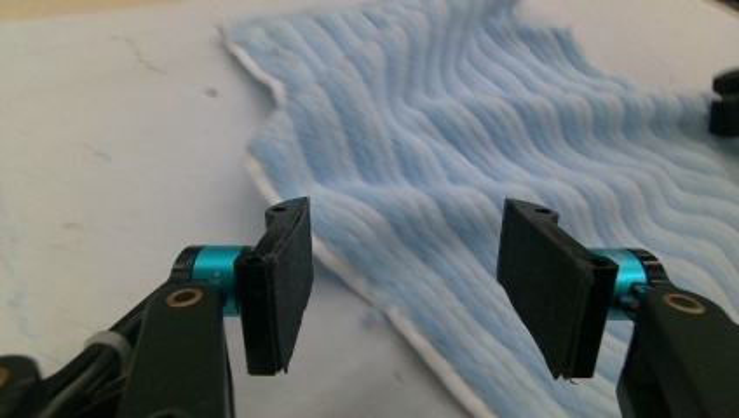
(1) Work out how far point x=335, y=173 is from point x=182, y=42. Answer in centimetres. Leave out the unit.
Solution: 13.0
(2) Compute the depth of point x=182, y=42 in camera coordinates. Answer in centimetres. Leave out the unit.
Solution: 21.2
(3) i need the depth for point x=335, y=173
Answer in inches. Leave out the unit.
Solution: 6.4
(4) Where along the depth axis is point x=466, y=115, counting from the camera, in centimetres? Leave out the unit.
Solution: 19.5
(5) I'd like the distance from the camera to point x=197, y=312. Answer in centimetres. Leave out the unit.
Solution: 6.1
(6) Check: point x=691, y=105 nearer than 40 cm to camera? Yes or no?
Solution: yes
